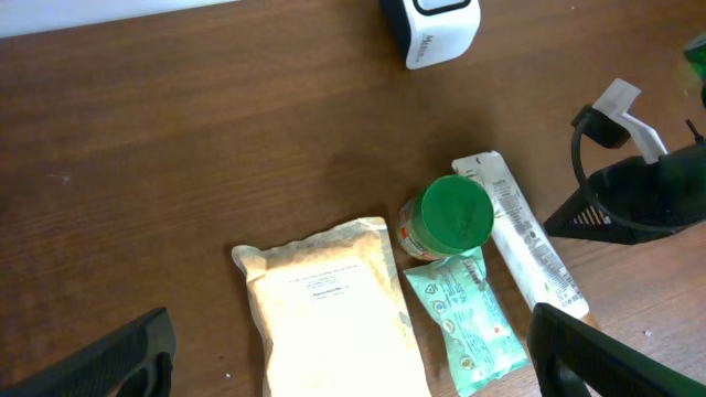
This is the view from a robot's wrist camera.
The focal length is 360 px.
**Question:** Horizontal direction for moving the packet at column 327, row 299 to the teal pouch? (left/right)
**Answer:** right

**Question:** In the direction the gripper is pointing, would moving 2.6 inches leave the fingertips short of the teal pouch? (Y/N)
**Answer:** Y

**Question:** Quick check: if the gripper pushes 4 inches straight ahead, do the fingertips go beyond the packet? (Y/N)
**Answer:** N

